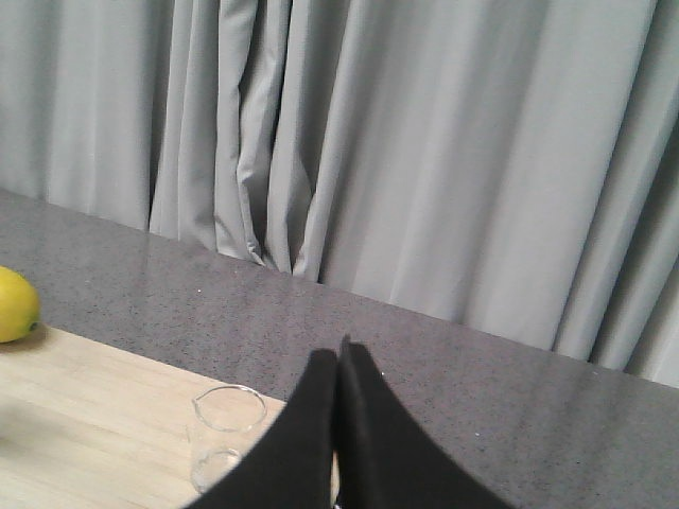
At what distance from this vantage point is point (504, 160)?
0.696 meters

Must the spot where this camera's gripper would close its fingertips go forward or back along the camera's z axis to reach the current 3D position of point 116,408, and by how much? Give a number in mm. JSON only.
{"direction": "forward", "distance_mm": 303}

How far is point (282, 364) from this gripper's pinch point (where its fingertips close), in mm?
458

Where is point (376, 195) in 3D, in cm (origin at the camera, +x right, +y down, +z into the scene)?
(4.8, -7.0, 75.6)

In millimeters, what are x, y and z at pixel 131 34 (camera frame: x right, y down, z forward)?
(-303, -299, 749)

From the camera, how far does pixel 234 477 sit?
0.223 feet

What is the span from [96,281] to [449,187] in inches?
18.47

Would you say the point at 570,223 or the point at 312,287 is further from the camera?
the point at 312,287

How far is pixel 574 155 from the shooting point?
652 millimetres

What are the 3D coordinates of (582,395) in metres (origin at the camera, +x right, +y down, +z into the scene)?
(0.289, 0.182, 0.632)

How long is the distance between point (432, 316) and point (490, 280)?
0.098m

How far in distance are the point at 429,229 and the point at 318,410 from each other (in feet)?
2.129

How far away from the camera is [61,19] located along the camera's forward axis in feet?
2.657

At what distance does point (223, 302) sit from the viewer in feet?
2.174

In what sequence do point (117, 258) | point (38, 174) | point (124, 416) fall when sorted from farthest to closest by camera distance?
point (38, 174)
point (117, 258)
point (124, 416)

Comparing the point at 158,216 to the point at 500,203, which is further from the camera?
the point at 158,216

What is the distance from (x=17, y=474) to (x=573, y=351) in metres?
0.655

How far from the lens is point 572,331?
2.353 ft

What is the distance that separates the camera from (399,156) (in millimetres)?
727

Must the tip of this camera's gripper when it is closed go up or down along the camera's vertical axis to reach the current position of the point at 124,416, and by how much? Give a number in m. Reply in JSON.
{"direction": "down", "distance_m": 0.105}

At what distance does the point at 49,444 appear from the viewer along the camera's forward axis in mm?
372

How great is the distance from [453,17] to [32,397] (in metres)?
0.598

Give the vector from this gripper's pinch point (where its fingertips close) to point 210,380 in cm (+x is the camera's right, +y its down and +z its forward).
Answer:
(-12.3, 9.4, 36.5)

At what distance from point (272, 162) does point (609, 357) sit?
21.32 inches

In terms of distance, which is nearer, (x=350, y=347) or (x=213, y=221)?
(x=350, y=347)

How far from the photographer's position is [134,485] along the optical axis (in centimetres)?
35.6

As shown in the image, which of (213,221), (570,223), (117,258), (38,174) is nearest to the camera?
(570,223)
